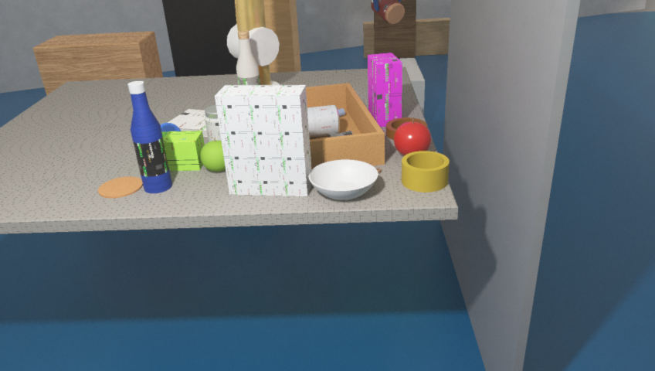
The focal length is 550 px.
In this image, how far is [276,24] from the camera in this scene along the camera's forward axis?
7.520 ft

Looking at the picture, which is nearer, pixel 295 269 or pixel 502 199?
pixel 502 199

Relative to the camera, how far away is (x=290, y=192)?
1.127 metres

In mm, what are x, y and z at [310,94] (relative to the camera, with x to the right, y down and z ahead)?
(-46, -249, 1521)

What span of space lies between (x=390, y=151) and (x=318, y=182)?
0.243 metres

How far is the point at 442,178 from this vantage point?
1.112 metres

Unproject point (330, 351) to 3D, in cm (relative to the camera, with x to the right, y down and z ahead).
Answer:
(0.8, 47.9, 160.2)

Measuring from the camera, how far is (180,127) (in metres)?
1.458

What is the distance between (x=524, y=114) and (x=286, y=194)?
504 millimetres

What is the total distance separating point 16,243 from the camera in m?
2.209

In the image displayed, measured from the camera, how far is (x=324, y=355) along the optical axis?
5.214 ft

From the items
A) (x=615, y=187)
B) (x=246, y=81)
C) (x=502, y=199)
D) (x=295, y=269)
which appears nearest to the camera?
(x=502, y=199)

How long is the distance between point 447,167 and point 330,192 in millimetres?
246

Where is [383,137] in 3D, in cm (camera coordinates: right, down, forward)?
(12.2, -10.4, 120.9)

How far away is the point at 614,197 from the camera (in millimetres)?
2292

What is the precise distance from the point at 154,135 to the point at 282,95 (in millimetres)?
288

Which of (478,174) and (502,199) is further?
(478,174)

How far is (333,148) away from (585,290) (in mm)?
1087

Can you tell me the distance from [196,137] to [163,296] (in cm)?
82.1

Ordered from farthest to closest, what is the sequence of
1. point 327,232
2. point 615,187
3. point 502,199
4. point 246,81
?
1. point 615,187
2. point 327,232
3. point 246,81
4. point 502,199

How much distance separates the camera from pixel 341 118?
1.497 m

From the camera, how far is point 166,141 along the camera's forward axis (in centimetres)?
123.4

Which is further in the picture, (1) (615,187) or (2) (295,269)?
(1) (615,187)
